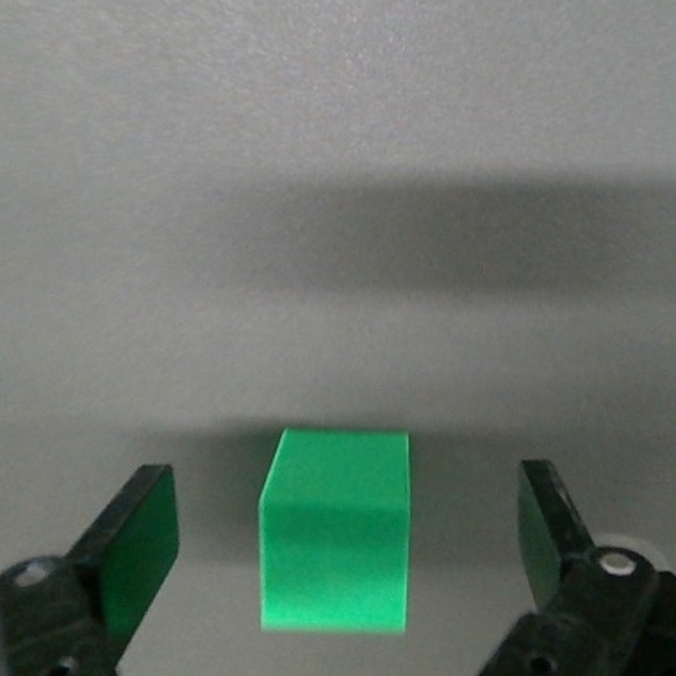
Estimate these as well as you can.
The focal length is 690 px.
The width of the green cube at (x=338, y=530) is 3.5 cm.
